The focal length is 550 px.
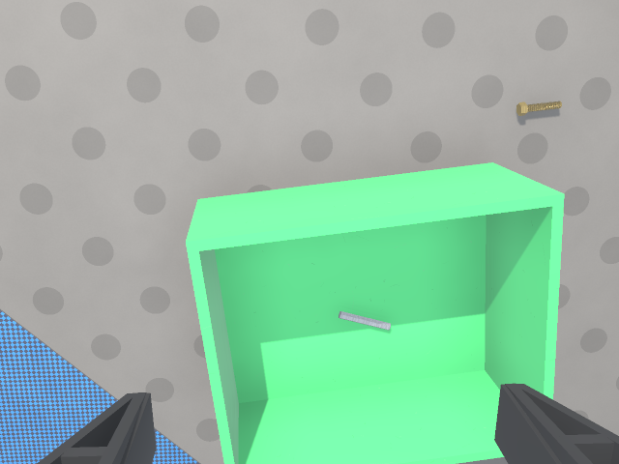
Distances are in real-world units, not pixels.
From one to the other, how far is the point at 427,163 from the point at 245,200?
10.3 centimetres

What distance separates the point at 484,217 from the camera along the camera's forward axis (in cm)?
32.0

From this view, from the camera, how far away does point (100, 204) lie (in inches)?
11.57

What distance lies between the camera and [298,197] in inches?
11.11

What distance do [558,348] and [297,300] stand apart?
17.0cm

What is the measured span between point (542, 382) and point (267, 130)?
0.614 ft

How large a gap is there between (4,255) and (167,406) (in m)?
0.131

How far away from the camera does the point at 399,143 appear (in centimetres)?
30.3

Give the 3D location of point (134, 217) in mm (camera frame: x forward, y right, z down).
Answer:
(298, -96, -8)

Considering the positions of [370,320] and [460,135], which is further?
[370,320]

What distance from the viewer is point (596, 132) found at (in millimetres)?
315

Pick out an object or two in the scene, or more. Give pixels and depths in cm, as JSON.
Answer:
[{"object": "bolt", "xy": [526, 108], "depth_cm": 29.9}, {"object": "bin", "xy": [408, 278], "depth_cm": 32.6}]

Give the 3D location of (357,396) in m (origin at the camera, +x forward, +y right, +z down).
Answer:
(0.336, 0.029, 0.100)

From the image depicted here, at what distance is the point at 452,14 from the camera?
286 millimetres

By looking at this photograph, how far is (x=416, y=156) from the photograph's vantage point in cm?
30.7

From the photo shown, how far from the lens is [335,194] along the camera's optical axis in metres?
0.281
